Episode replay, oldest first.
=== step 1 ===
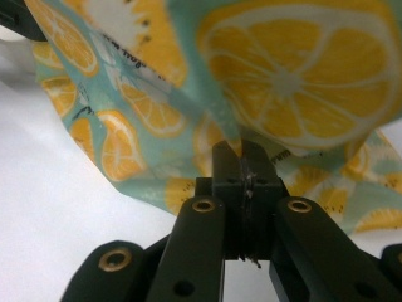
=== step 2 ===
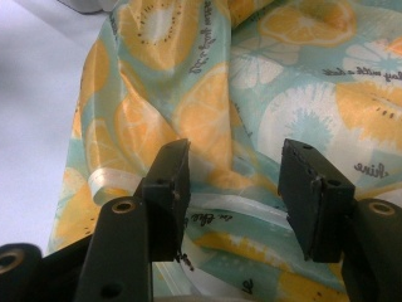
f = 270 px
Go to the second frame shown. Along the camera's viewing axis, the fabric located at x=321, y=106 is 110 millimeters out.
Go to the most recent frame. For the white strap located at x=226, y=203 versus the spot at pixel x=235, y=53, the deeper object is the spot at pixel x=235, y=53.
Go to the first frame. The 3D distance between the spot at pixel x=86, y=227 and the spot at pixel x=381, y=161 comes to 195 millimeters.
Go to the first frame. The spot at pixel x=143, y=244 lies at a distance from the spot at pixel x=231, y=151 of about 97 millimeters.
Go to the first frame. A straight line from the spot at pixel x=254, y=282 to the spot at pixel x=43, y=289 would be 122 millimeters long.
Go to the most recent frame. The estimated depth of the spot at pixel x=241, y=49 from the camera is 143 millimeters.
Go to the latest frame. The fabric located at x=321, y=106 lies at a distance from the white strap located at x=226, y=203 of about 56 millimeters.
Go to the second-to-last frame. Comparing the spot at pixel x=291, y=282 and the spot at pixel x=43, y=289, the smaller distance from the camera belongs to the spot at pixel x=291, y=282.
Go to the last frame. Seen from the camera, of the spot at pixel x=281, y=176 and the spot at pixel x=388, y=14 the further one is the spot at pixel x=388, y=14.
